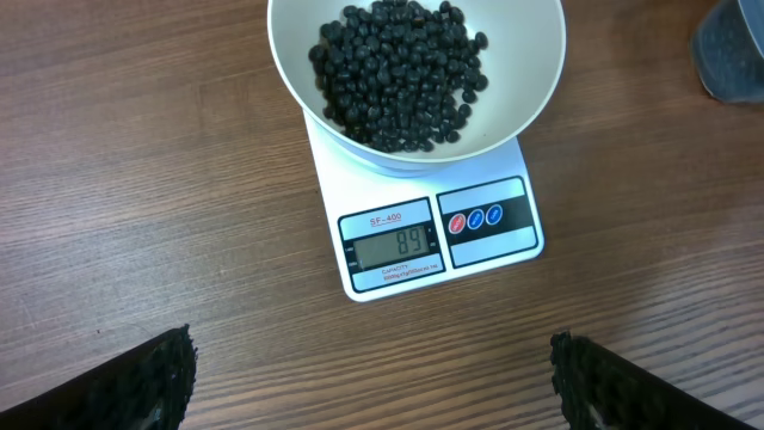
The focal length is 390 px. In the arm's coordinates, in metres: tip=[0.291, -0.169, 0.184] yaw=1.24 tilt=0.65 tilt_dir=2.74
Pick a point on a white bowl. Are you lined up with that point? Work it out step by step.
White bowl: at (521, 24)
Spot straight below the gripper: (367, 313)
Offset right in the picture ≈ 0.096 m
Offset up in the picture ≈ 0.188 m
Picture right, in the arm's axes = (cos(yaw), sin(yaw)) = (cos(1.24), sin(1.24)) = (0.325, 0.946)
Picture up, in the arm's axes = (-sin(yaw), cos(yaw)) = (-0.946, 0.325)
Move = offset right × picture right + offset up × picture up = 0.096 × (0.325, 0.946) + 0.188 × (-0.946, 0.325) = (-0.147, 0.152) m
Target = tip + move = (0.291, -0.169) + (-0.147, 0.152) = (0.144, -0.017) m
Distance to move = √((-0.147)² + 0.152²) = 0.211 m
Lined up (within 0.02 m)? 0.211 ≥ 0.02, so no
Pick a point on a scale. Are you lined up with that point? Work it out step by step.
Scale: at (431, 228)
Spot straight below the gripper: (367, 313)
Offset right in the picture ≈ 0.045 m
Offset up in the picture ≈ 0.061 m
Picture right, in the arm's axes = (cos(yaw), sin(yaw)) = (cos(1.24), sin(1.24)) = (0.325, 0.946)
Picture up, in the arm's axes = (-sin(yaw), cos(yaw)) = (-0.946, 0.325)
Move = offset right × picture right + offset up × picture up = 0.045 × (0.325, 0.946) + 0.061 × (-0.946, 0.325) = (-0.043, 0.062) m
Target = tip + move = (0.291, -0.169) + (-0.043, 0.062) = (0.248, -0.107) m
Distance to move = √((-0.043)² + 0.062²) = 0.075 m
Lined up (within 0.02 m)? 0.075 ≥ 0.02, so no
